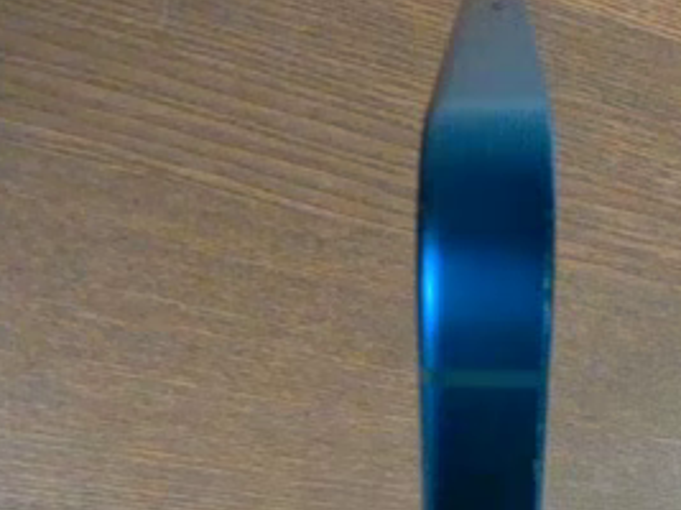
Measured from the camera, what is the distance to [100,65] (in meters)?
0.332

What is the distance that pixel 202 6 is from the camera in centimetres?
33.3

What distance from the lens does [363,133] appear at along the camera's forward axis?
335 mm

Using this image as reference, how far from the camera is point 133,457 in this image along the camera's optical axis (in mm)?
333

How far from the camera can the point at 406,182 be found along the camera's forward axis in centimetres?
33.6

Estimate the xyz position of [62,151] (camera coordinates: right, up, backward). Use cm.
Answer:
(-9.9, 3.7, -33.1)

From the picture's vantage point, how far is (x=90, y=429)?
332 millimetres

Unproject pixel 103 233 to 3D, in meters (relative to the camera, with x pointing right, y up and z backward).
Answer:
(-0.086, 0.007, -0.332)

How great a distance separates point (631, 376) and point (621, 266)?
4.8 cm

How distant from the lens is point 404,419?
33.6cm

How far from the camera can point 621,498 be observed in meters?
0.340

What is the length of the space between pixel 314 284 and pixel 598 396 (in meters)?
0.128

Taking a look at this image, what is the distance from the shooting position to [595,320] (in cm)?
33.9

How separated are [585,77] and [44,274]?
0.224 m

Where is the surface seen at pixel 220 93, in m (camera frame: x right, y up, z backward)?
(-0.043, 0.061, -0.333)

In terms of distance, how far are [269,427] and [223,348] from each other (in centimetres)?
3.6

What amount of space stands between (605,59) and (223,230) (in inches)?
6.70

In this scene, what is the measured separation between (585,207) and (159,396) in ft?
0.611
